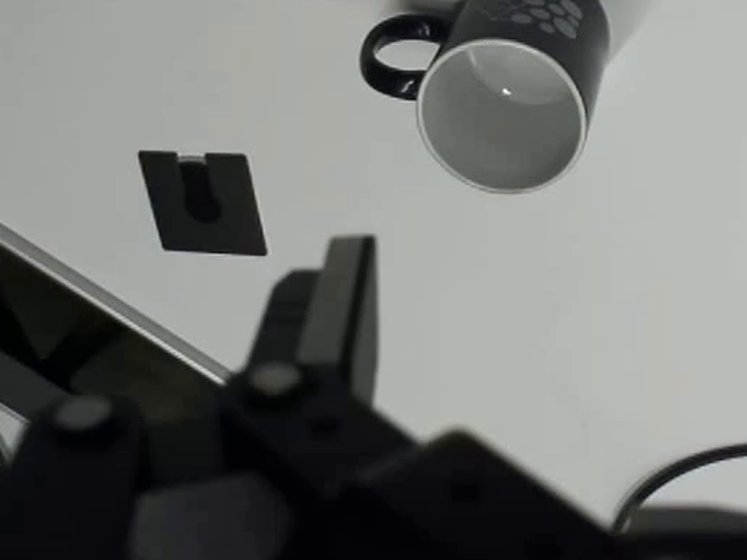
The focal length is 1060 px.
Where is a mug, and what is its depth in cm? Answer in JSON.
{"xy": [504, 91], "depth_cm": 58.7}
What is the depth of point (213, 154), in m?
0.682
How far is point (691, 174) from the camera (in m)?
0.603
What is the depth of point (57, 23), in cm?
66.4
